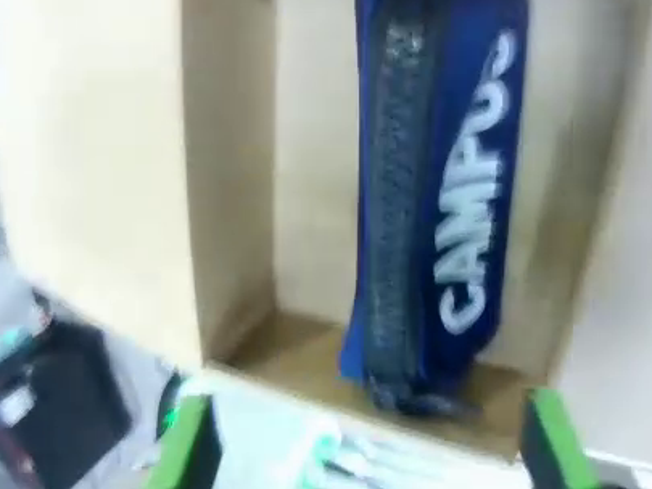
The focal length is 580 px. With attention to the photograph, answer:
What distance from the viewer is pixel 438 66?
20.4 cm

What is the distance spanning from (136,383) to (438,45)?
7.112ft

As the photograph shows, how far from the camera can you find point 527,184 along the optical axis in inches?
11.41

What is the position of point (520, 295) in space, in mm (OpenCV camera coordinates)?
(111, 29, 317)

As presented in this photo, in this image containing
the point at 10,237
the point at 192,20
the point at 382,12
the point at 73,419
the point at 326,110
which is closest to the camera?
the point at 382,12

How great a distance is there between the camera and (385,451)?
0.599 meters

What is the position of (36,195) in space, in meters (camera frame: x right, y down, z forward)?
(-0.196, -0.034, 0.357)

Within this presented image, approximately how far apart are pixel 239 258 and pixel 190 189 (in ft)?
0.230

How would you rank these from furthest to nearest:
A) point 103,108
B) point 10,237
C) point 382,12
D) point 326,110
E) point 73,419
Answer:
point 73,419 > point 10,237 > point 326,110 > point 103,108 > point 382,12

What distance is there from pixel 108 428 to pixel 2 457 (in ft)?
1.484

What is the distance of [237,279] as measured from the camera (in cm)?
33.6

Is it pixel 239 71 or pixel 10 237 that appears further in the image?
pixel 10 237

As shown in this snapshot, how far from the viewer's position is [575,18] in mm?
244

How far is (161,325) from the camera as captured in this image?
0.325 metres

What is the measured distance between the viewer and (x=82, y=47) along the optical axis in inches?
10.79

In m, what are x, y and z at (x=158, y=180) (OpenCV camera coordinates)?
(-0.083, -0.032, 0.277)

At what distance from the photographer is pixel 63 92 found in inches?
11.77

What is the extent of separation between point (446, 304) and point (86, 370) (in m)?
2.059

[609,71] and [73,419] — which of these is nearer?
[609,71]

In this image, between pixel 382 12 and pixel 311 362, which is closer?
pixel 382 12

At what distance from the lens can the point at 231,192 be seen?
0.310m

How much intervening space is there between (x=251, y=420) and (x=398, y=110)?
0.411 metres

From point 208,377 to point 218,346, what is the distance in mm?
19
